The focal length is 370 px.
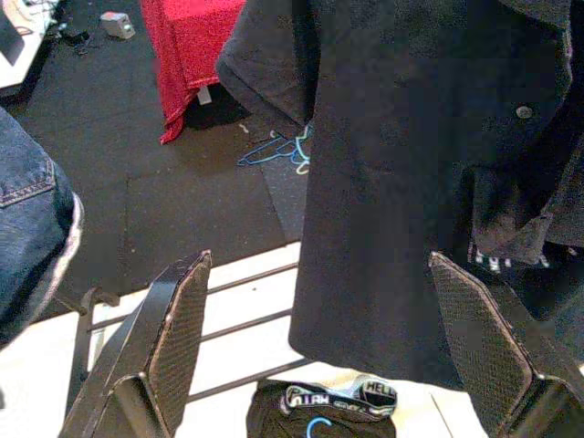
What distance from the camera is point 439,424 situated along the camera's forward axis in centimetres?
74.5

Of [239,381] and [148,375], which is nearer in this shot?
[148,375]

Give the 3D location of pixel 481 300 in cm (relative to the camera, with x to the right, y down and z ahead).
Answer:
(4.3, 2.0, 8.4)

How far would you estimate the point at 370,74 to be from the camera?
28.7 centimetres

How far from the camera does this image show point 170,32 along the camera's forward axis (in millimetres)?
1140

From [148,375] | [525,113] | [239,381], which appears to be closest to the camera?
[148,375]

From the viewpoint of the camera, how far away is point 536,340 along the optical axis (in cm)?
6.9

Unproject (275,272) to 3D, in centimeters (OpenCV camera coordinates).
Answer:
(-4.2, 15.4, 98.3)

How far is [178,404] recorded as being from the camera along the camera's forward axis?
81mm

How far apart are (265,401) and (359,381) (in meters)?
0.209

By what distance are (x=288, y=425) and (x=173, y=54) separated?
112.4cm

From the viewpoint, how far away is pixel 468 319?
0.294 feet

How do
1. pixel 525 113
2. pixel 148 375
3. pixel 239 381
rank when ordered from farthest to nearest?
pixel 239 381 > pixel 525 113 > pixel 148 375

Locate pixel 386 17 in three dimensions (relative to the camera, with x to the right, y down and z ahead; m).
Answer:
(0.067, -0.138, 0.260)

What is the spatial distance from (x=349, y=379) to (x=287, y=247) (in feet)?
1.242

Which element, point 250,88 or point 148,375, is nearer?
point 148,375

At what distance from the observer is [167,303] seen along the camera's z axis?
0.266 feet

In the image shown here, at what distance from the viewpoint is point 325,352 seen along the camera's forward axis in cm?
50.3

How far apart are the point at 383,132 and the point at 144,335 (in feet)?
0.897

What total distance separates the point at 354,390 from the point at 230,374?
0.283 meters

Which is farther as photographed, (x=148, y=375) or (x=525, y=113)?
(x=525, y=113)

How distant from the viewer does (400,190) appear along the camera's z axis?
33.5 cm

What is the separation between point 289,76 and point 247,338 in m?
0.720
